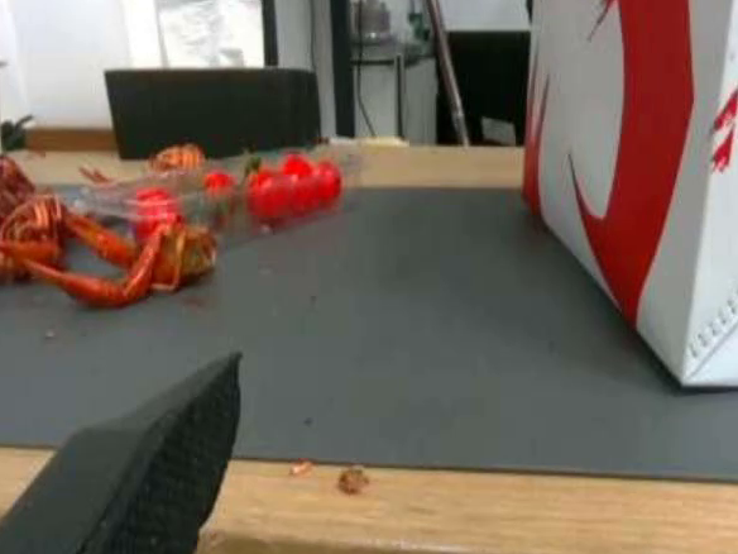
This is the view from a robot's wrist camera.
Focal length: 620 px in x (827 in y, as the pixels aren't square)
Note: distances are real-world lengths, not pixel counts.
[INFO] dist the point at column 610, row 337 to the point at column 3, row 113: 89.9 cm
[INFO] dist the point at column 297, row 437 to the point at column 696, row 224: 16.1 cm
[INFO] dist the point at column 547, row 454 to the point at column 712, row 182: 9.5 cm
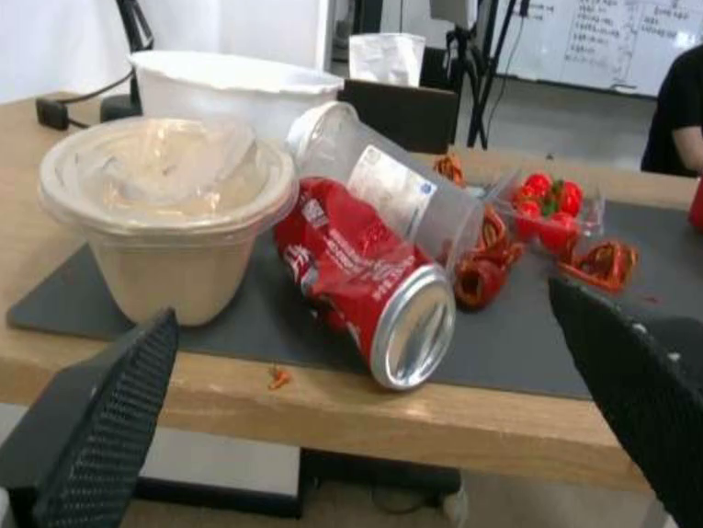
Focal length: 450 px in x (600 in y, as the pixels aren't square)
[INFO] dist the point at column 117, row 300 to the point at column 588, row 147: 326.3 cm
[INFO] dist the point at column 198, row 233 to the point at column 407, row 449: 13.3 cm
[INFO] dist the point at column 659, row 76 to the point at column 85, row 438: 331.0 cm
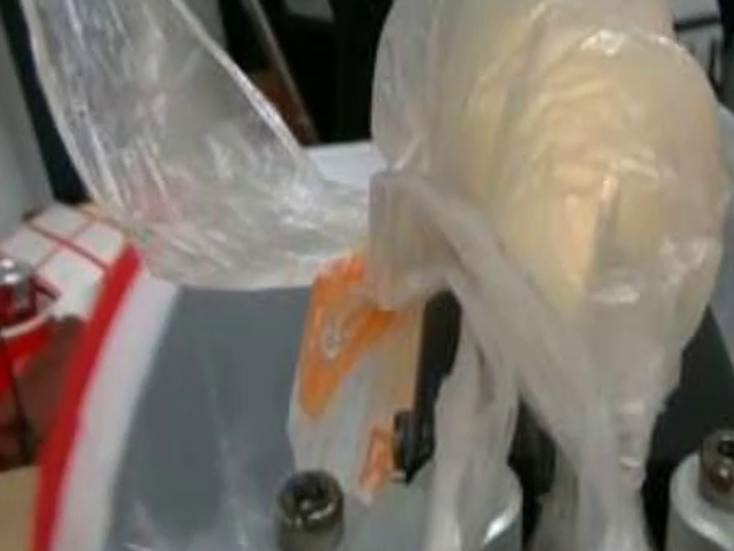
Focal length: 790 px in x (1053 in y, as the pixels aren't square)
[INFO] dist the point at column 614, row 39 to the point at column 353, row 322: 5.7 cm
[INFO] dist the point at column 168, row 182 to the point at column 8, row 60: 121.9 cm
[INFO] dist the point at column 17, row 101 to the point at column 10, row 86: 1.9 cm
